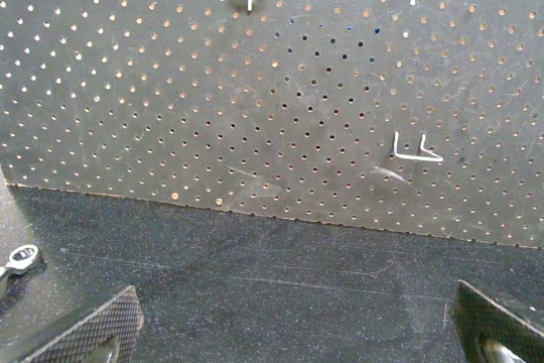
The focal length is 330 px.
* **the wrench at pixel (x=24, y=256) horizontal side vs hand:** left
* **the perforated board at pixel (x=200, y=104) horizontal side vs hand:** left
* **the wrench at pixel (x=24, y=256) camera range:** 29.2 centimetres
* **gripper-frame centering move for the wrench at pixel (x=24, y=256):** 24.8 centimetres left / 11.6 centimetres down
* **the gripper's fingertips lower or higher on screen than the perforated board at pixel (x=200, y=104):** lower
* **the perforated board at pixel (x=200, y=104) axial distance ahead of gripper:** 25.7 centimetres
